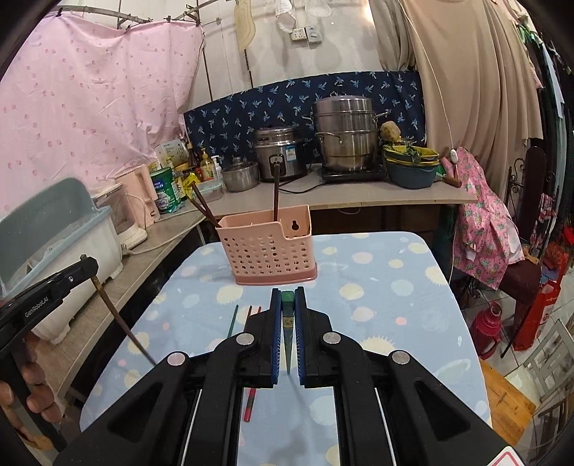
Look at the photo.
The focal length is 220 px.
Query: Give the depth of the spot at (431, 315) relative to the camera. Tell me briefly.
Result: 31.3 centimetres from the camera.
Query: how much farther is the spot at (389, 104) compared to the spot at (311, 319)
Tell me briefly.
Result: 86.8 centimetres more distance.
Query: Compute the norm of the vector from the spot at (344, 106) to the spot at (163, 292). Tell me briefly.
Result: Around 88.2 centimetres, point to point.
Query: quick check: the spot at (344, 106) or the spot at (163, 292) closer to cam? Tell me briefly.
Result: The spot at (163, 292) is in front.
Query: How long would a straight line from the spot at (431, 315) to the spot at (389, 104) be? Tell me briefly.
Result: Around 112.9 centimetres, point to point.
Query: I'd like the distance from the camera to the spot at (398, 336). Tell me briefly.
Result: Approximately 29.9 centimetres.
Query: Work out how far the spot at (311, 319) is from the spot at (288, 182). Tell me briefly.
Result: It's about 97.7 centimetres.
Query: does the spot at (288, 182) exceed 50 centimetres in distance from the camera
Result: Yes.
